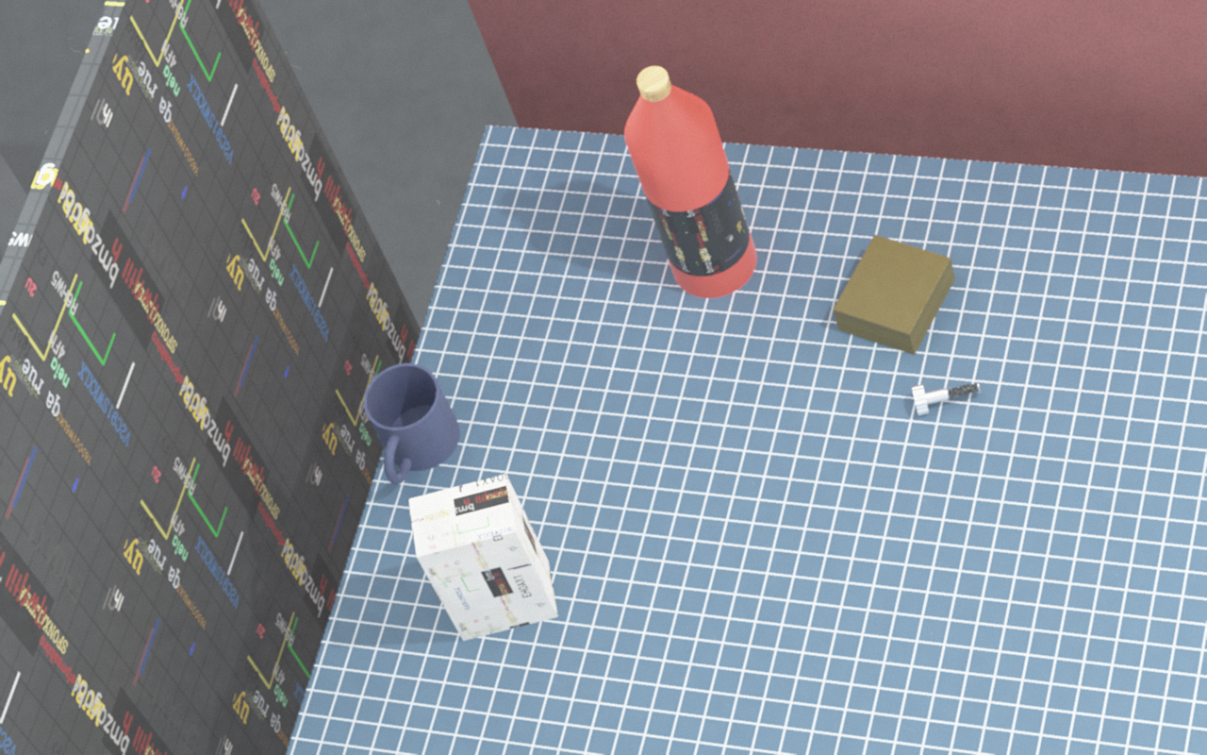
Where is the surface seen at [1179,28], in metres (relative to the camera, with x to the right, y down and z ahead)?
(0.564, -0.341, 3.063)

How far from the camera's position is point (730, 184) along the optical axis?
10.110ft

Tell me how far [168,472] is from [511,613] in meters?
0.42

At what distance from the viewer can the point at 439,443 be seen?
3130mm

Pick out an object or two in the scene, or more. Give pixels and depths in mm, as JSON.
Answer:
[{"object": "bolt", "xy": [939, 395], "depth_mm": 3044}, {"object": "mug", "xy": [410, 419], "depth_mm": 3186}]

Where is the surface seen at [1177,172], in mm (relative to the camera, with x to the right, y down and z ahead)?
(600, -214, 3269)

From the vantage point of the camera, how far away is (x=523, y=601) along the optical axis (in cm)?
299.4

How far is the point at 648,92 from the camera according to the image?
2.95 metres

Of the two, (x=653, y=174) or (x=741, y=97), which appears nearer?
(x=653, y=174)

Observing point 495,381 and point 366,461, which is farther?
point 366,461

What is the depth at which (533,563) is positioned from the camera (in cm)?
295.1

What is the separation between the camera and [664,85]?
2.95 meters

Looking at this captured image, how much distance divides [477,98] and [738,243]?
1465 mm

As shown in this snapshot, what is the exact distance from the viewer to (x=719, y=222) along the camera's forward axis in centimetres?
309.2

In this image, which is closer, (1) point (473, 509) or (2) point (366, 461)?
(1) point (473, 509)

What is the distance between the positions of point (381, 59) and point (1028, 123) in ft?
5.19

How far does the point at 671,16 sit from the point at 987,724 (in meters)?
0.84

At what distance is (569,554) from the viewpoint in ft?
10.05
